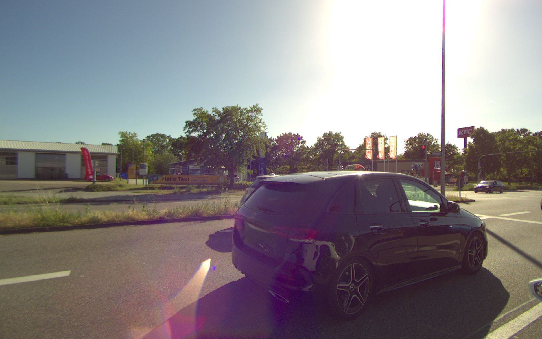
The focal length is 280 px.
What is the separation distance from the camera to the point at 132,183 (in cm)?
2928

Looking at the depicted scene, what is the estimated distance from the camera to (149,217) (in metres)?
8.03

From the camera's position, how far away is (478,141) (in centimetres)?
5362

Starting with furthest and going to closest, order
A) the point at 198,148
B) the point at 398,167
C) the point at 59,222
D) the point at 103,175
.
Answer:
the point at 398,167 > the point at 103,175 > the point at 198,148 > the point at 59,222

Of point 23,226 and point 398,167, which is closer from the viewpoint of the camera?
point 23,226

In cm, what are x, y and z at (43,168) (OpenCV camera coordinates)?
(-3746, -54, 4546)

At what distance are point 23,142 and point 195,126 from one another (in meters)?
41.6

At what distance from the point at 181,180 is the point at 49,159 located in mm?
30655

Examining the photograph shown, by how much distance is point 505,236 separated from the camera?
675cm

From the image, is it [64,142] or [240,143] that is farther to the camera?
[64,142]

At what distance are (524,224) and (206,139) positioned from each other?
21.9 meters

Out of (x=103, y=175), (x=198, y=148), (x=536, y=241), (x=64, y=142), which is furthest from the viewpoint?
(x=64, y=142)

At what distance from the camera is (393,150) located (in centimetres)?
5084

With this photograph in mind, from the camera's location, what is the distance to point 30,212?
710 centimetres

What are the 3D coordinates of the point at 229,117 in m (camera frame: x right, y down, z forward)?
(-4.43, -5.35, 28.63)

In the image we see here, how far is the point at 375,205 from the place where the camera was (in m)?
3.21

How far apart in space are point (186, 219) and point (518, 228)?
380 inches

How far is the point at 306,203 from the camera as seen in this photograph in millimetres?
3222

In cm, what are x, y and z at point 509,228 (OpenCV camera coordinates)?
(679, 156, 797)

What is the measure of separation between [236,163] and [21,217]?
22.1m

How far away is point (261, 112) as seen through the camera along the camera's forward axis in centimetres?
2830

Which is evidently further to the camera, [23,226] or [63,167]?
[63,167]

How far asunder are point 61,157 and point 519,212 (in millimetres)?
57454
